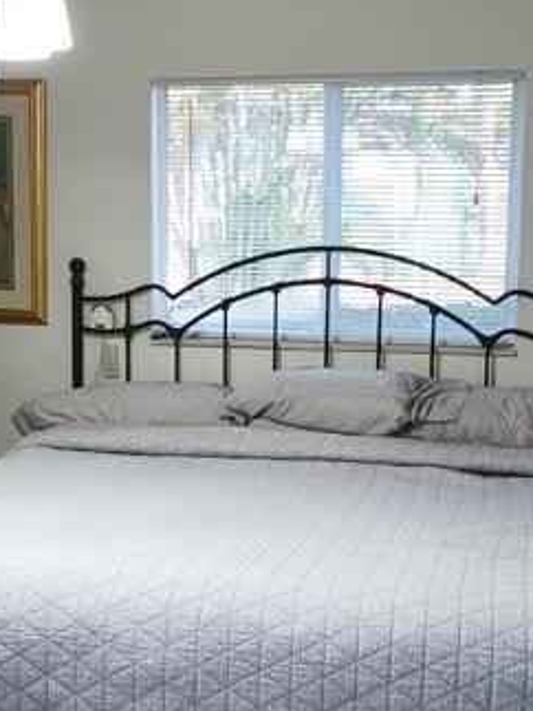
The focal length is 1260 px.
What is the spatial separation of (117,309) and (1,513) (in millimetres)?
1576

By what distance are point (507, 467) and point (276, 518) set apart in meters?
0.80

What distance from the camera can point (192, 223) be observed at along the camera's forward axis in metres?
4.49

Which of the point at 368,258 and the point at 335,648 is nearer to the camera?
the point at 335,648

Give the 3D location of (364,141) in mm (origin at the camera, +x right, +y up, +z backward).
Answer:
(332, 727, -4348)

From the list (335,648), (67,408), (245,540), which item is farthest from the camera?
(67,408)

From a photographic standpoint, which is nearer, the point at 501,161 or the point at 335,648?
the point at 335,648

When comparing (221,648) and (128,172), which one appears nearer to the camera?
(221,648)

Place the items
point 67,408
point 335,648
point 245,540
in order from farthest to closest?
point 67,408 > point 245,540 > point 335,648

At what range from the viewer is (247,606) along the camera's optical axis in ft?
8.16

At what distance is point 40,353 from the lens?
461 cm

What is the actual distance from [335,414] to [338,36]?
1316 millimetres

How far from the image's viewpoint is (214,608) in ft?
8.16

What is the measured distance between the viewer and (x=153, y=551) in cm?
276

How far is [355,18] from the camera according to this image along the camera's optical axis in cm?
427

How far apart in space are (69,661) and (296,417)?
62.5 inches

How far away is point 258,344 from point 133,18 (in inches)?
48.0

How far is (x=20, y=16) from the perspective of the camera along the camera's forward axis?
2689mm

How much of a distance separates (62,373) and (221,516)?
1.67m

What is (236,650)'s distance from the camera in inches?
95.6

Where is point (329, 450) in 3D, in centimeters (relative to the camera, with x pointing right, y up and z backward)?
(18, -28, -370)

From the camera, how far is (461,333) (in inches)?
171

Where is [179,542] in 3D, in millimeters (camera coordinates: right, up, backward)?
(-197, -423, -2835)
